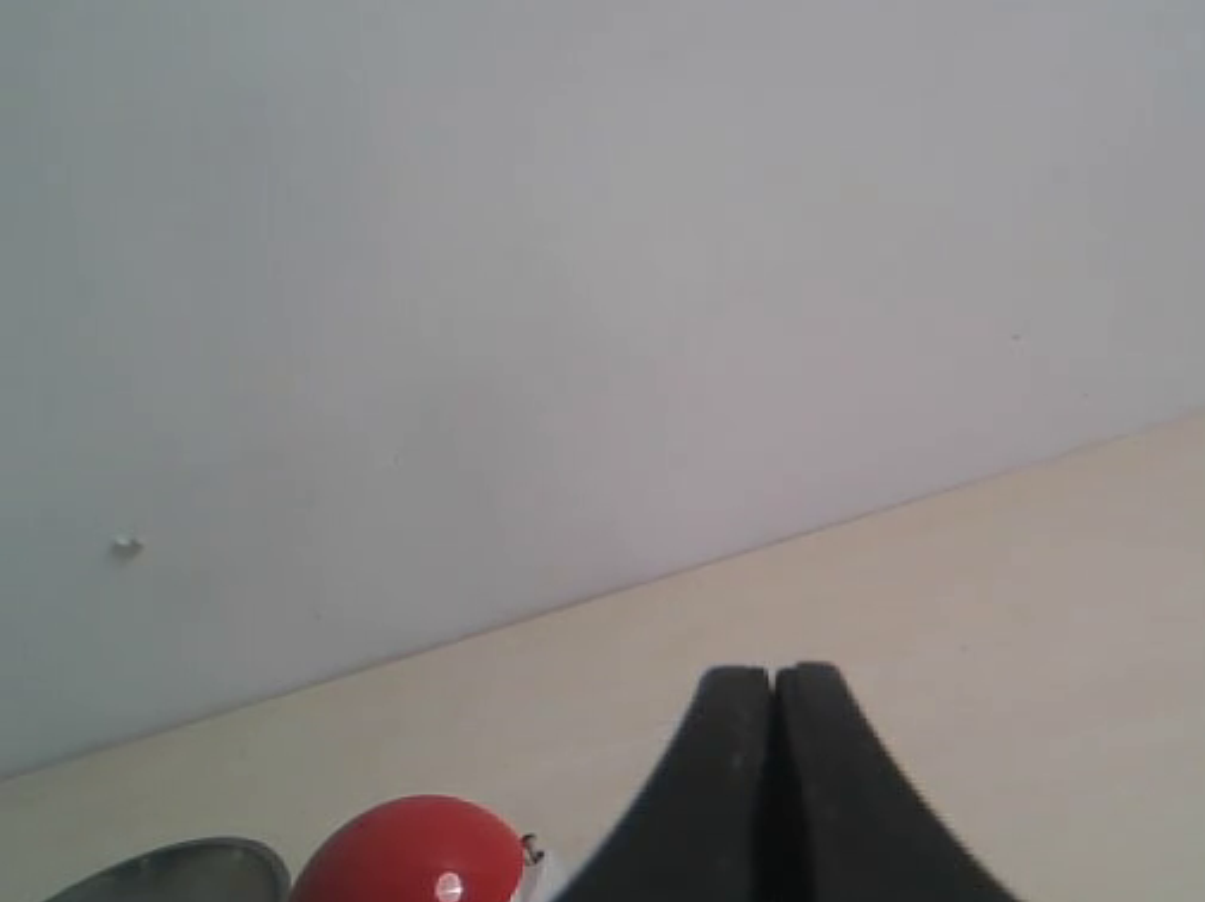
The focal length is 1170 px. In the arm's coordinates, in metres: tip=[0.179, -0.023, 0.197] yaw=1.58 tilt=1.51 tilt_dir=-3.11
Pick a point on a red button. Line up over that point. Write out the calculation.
Red button: at (416, 876)
Going straight down, the gripper lands: below the picture
Offset right in the picture ~ -0.186 m
Offset up in the picture ~ 0.217 m
Picture right, in the arm's axes = (cos(yaw), sin(yaw)) = (cos(1.58), sin(1.58)) = (-0.009, 1.000)
Picture up, in the arm's axes = (-sin(yaw), cos(yaw)) = (-1.000, -0.009)
Move = offset right * picture right + offset up * picture up = -0.186 * (-0.009, 1.000) + 0.217 * (-1.000, -0.009) = (-0.215, -0.188) m
Goal = tip + move = (0.179, -0.023) + (-0.215, -0.188) = (-0.036, -0.211) m
Length of the move = sqrt((-0.215)**2 + (-0.188)**2) = 0.286 m
Lined up before moving (within 0.02 m)? 0.286 >= 0.02, so no
